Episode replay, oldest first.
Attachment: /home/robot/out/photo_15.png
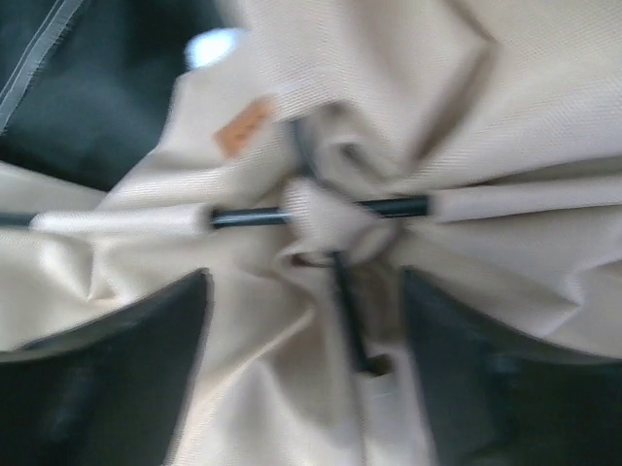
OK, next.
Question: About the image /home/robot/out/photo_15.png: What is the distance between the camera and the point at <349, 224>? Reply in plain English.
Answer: The range from the camera to the point at <349, 224> is 11.7 cm.

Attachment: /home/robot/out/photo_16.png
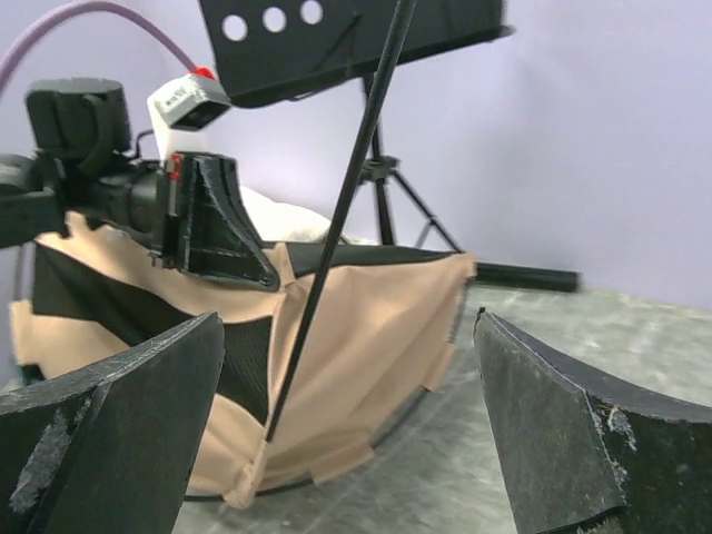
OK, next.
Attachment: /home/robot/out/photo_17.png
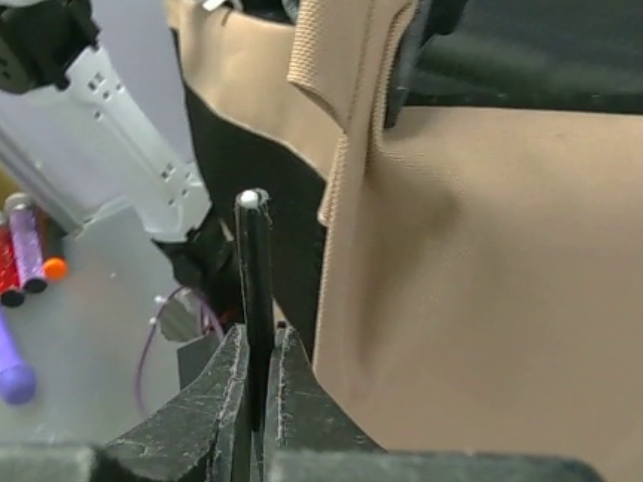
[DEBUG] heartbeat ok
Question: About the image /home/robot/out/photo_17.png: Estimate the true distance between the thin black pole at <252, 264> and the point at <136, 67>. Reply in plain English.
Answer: Going straight from the thin black pole at <252, 264> to the point at <136, 67> covers 77.0 cm.

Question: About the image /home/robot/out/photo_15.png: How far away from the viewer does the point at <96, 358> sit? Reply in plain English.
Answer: Relative to the camera, the point at <96, 358> sits at a depth of 7.3 cm.

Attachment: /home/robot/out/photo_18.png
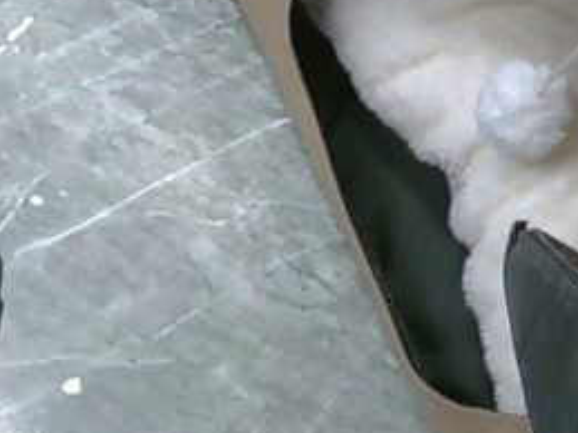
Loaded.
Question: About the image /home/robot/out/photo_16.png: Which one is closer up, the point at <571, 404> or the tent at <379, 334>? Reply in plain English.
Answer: For the point at <571, 404> versus the tent at <379, 334>, closer to the camera is the point at <571, 404>.

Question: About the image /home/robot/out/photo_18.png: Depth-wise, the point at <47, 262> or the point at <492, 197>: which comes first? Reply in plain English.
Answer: Of the point at <492, 197> and the point at <47, 262>, the one nearer the lens is the point at <492, 197>.

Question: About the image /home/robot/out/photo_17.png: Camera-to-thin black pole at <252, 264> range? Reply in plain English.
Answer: Measured from the camera, the thin black pole at <252, 264> is 11.4 cm away.

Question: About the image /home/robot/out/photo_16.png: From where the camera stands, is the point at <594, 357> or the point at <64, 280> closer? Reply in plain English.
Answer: Out of the point at <594, 357> and the point at <64, 280>, closest to the camera is the point at <64, 280>.

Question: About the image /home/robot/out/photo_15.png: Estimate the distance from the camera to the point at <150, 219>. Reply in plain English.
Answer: From the lens, the point at <150, 219> is about 13.6 cm away.

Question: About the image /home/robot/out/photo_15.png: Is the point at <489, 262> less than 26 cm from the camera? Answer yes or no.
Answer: yes

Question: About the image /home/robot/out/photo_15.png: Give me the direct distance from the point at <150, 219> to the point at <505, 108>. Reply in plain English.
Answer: Measured point to point, the point at <150, 219> and the point at <505, 108> are 11.9 cm apart.

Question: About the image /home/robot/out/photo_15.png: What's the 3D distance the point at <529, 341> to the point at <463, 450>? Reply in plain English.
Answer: The direct distance between the point at <529, 341> and the point at <463, 450> works out to 2.8 cm.

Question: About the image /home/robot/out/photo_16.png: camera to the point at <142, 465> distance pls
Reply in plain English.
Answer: The z-distance from the camera to the point at <142, 465> is 9.5 cm.

